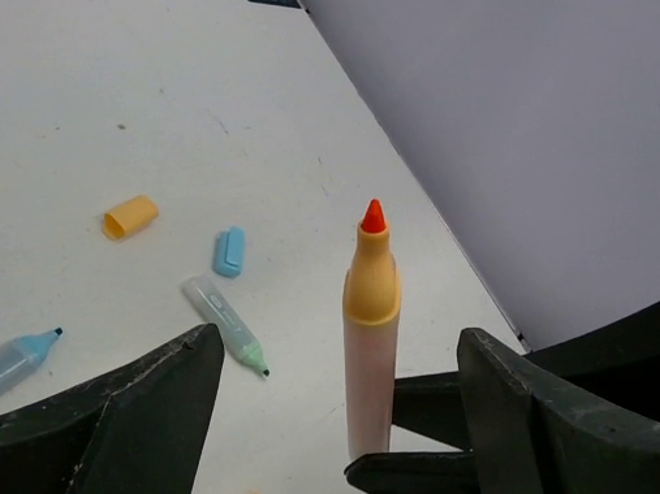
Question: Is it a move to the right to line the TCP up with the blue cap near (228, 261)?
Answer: No.

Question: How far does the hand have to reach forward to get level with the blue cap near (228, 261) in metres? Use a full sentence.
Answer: The axial distance from the jaws to the blue cap near (228, 261) is 0.22 meters.

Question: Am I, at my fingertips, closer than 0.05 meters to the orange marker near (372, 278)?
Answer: Yes.

